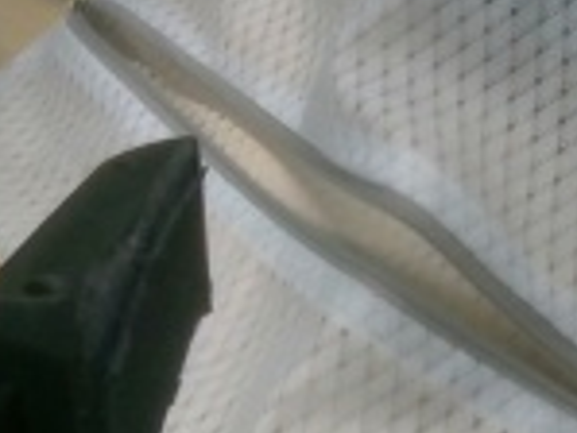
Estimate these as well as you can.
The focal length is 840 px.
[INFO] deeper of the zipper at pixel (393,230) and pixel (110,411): The zipper at pixel (393,230).
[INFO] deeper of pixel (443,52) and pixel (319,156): Pixel (319,156).
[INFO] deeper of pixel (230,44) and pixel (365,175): Pixel (230,44).
